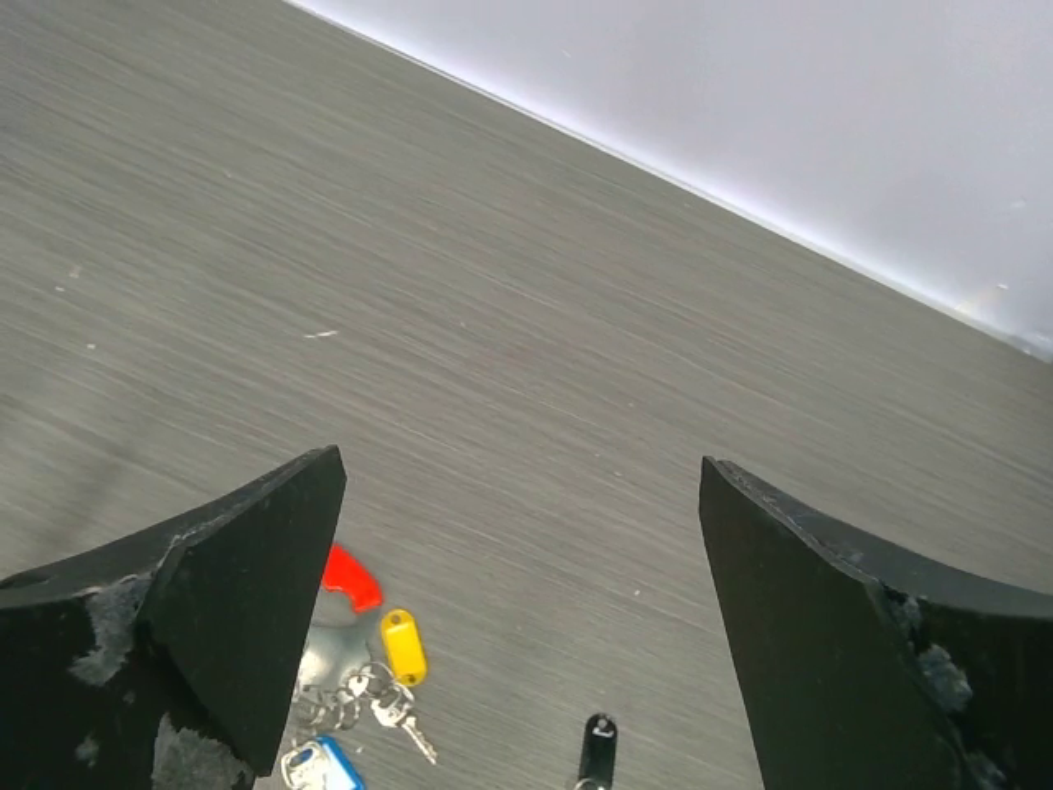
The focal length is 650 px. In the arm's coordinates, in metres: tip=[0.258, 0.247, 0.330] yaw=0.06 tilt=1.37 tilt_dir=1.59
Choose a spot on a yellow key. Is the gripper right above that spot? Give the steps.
Yellow key: pixel (400, 645)
Spot straight below the gripper: (436, 644)
Offset right in the image ≈ -0.023 m
Offset up in the image ≈ -0.002 m
Image right, in the arm's axes = (cos(yaw), sin(yaw)) = (cos(0.06), sin(0.06)) = (0.998, 0.060)
Image up, in the arm's axes = (-sin(yaw), cos(yaw)) = (-0.060, 0.998)
Move = offset right × image right + offset up × image up = -0.023 × (0.998, 0.060) + (-0.002) × (-0.060, 0.998) = (-0.023, -0.003) m
Goal = tip + move = (0.258, 0.247) + (-0.023, -0.003) = (0.235, 0.244) m
Length of the move = √((-0.023)² + (-0.003)²) = 0.023 m
Lined up (within 0.02 m)? 0.023 ≥ 0.02, so no
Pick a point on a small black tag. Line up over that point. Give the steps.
Small black tag: pixel (596, 749)
Spot straight below the gripper: (436, 644)
Offset right in the image ≈ 0.108 m
Offset up in the image ≈ -0.061 m
Image right, in the arm's axes = (cos(yaw), sin(yaw)) = (cos(0.06), sin(0.06)) = (0.998, 0.060)
Image up, in the arm's axes = (-sin(yaw), cos(yaw)) = (-0.060, 0.998)
Move = offset right × image right + offset up × image up = 0.108 × (0.998, 0.060) + (-0.061) × (-0.060, 0.998) = (0.111, -0.054) m
Goal = tip + move = (0.258, 0.247) + (0.111, -0.054) = (0.369, 0.193) m
Length of the move = √(0.111² + (-0.054)²) = 0.123 m
Lined up already (within 0.02 m)? 0.123 ≥ 0.02, so no
